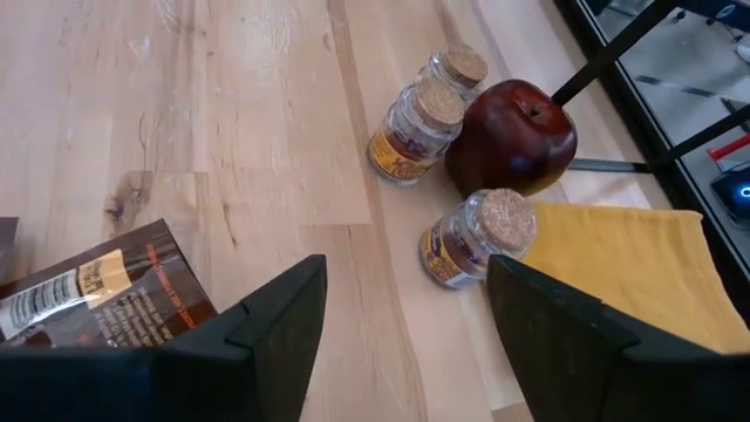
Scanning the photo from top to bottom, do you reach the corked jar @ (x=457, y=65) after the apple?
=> no
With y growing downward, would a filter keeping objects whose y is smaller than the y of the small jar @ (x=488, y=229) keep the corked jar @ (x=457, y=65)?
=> yes
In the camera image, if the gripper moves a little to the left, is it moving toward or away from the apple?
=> away from
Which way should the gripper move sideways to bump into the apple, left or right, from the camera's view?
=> right
